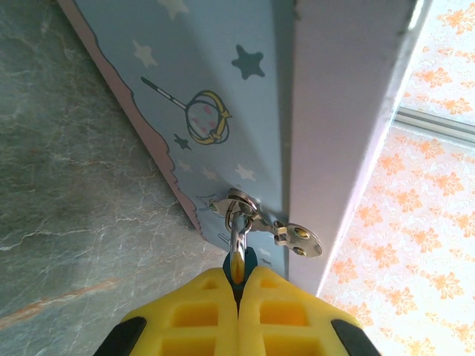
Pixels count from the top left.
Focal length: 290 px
To reach the hasp located at (298, 239), the hand has to go right.
The approach-axis offset between the TCP and the hasp located at (298, 239) is 0.5 inches.
